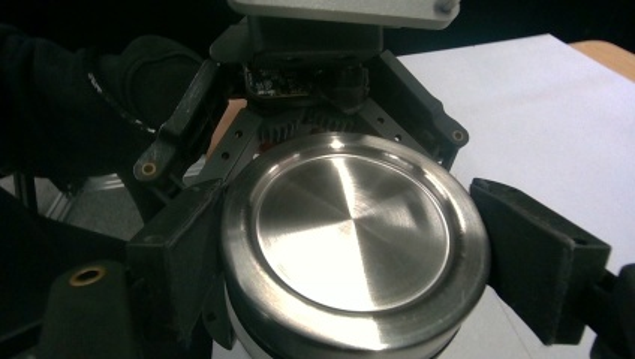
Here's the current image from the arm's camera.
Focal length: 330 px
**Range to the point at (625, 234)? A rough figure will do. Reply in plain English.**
26 cm from the camera.

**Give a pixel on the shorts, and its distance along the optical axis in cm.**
I can't find the shorts in this picture.

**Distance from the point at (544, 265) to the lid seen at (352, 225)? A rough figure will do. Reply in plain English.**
About 4 cm apart.

